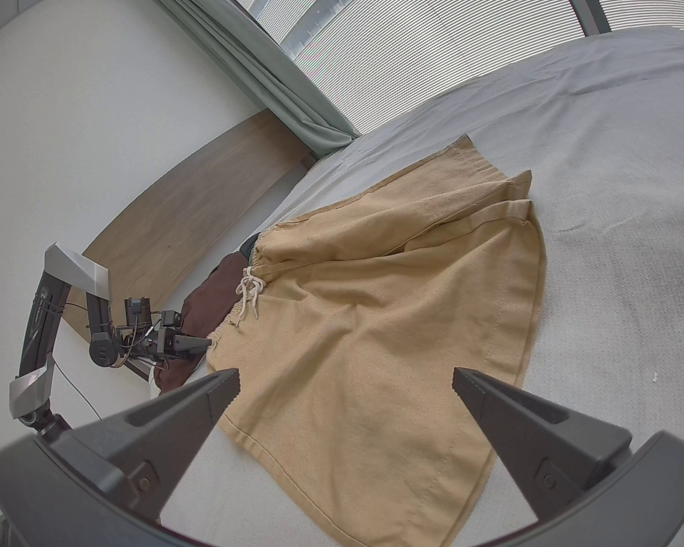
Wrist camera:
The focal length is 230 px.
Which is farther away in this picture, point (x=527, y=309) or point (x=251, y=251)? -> Point (x=251, y=251).
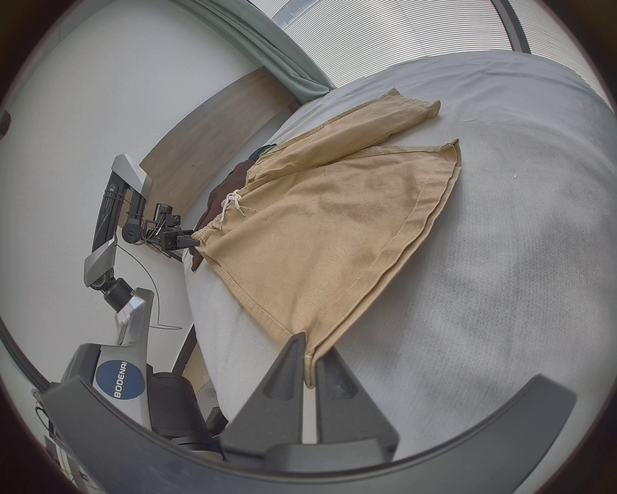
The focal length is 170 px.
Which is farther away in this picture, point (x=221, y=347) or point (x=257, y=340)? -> Point (x=221, y=347).
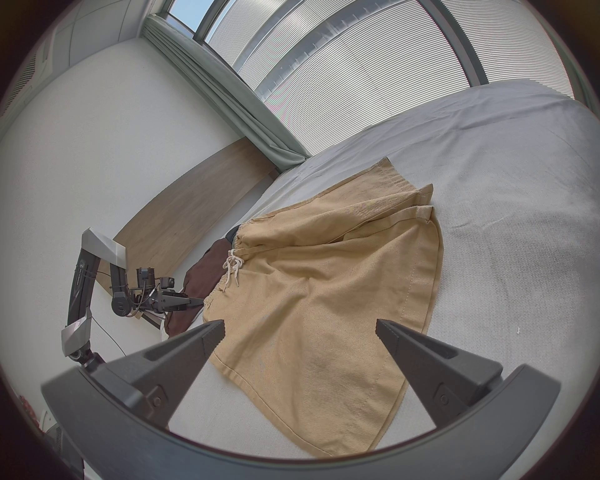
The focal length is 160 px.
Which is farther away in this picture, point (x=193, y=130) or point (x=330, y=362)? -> Point (x=193, y=130).
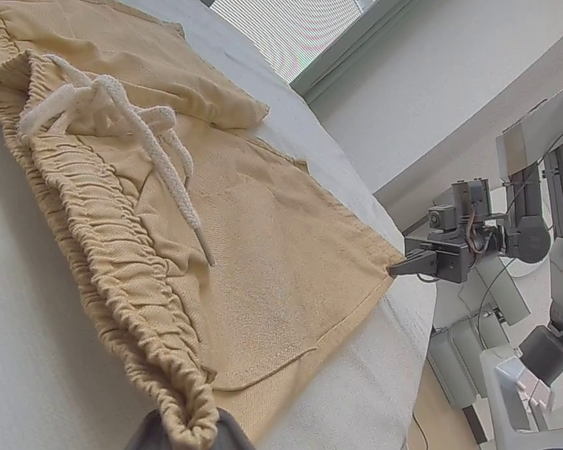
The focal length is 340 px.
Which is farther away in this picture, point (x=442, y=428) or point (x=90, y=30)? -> Point (x=442, y=428).
